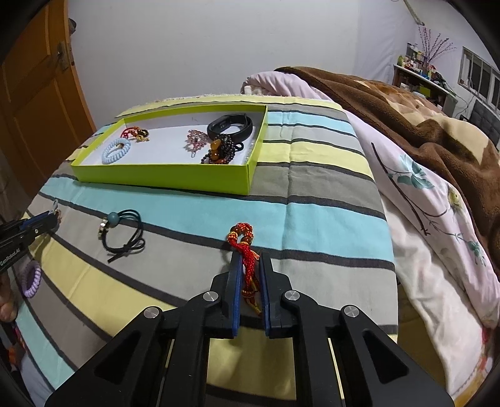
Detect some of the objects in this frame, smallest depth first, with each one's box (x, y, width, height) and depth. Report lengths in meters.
black cord bracelet: [99, 209, 46, 54], 0.141 m
lime green box: [71, 103, 197, 92], 0.180 m
dark beaded bracelet: [201, 135, 41, 29], 0.194 m
light blue coiled bracelet: [102, 138, 29, 26], 0.228 m
black fitness band: [207, 114, 46, 35], 0.239 m

